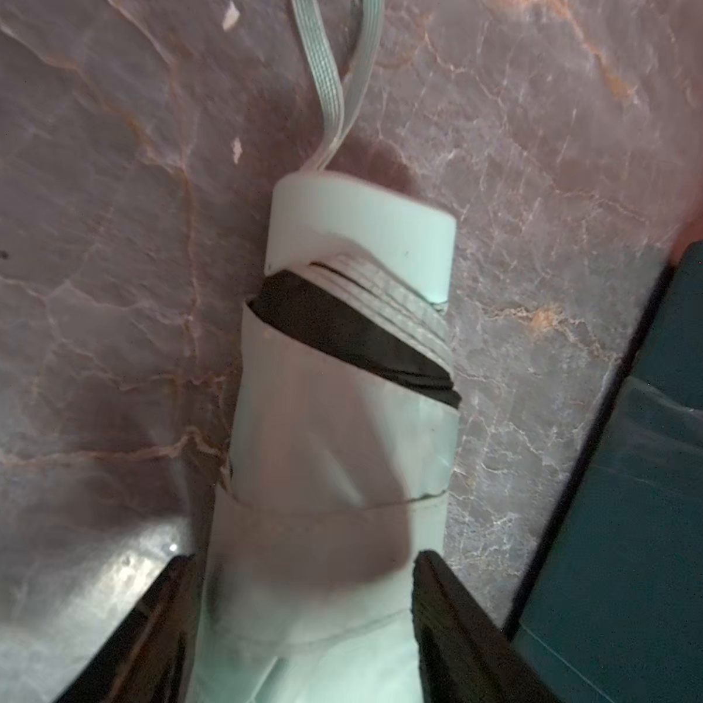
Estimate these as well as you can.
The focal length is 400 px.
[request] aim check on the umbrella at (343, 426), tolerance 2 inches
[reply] yes
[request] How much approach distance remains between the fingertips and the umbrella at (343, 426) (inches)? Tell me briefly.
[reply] 0.3 inches ahead.
